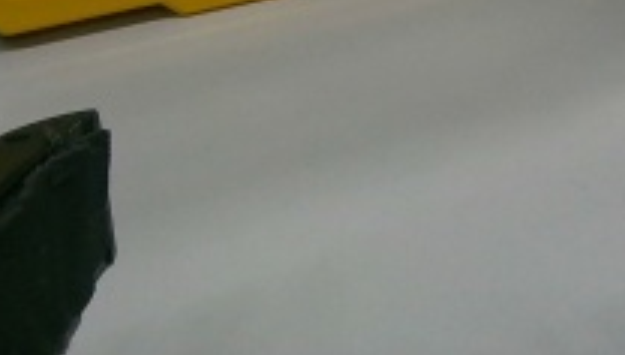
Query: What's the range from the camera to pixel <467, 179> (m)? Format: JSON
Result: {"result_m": 0.199}
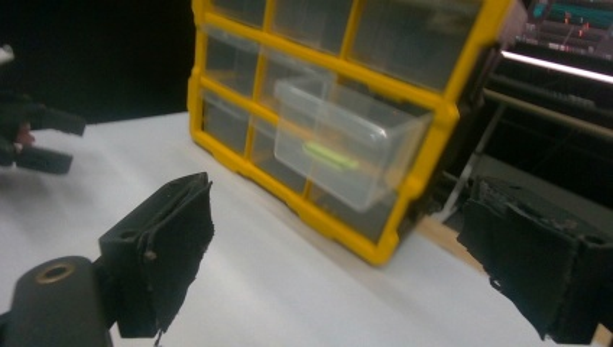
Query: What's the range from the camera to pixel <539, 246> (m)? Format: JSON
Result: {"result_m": 0.068}
